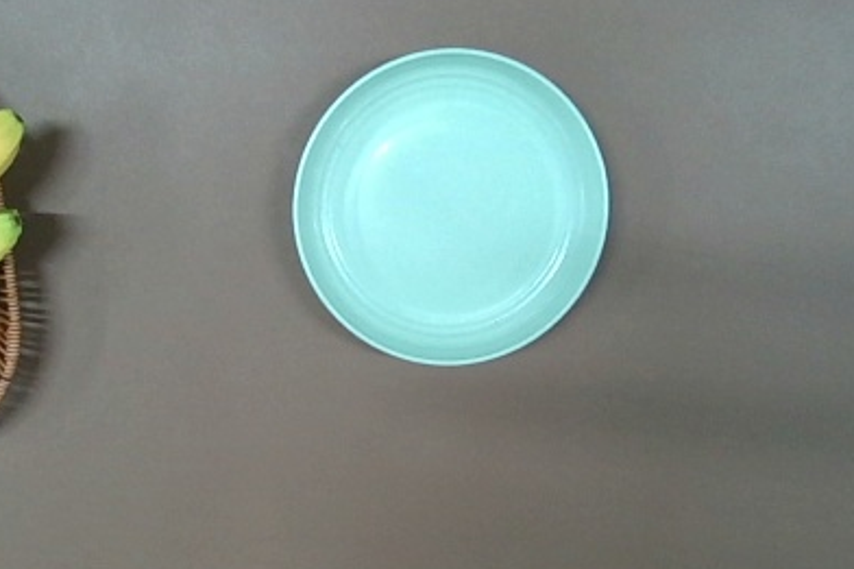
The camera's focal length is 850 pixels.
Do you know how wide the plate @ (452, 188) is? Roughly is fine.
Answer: approx. 20 centimeters
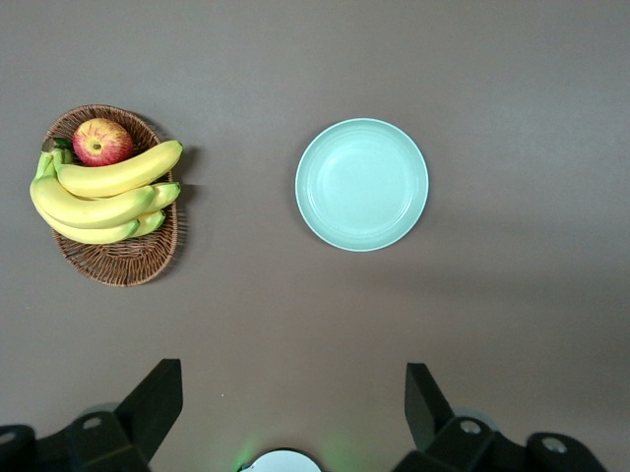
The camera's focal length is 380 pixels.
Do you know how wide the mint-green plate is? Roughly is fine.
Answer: approx. 20 centimeters
